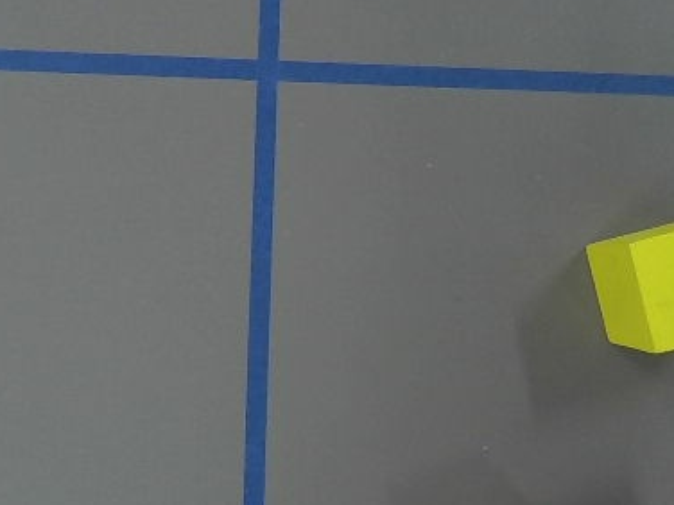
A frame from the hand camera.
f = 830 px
Depth to the surface at x=31, y=233, please.
(A) 15.2 inches
(B) 30.9 inches
Answer: A
From where this photo was taken, how far away is the surface at x=129, y=421?
(A) 64.4 inches
(B) 31.5 inches
(C) 132.0 inches
(D) 15.4 inches
Answer: D
If you measured straight from the surface at x=379, y=165 to the surface at x=452, y=97 with a ruler, what would you get?
(A) 1.9 inches
(B) 0.7 inches
(C) 0.9 inches
(D) 1.3 inches
Answer: A
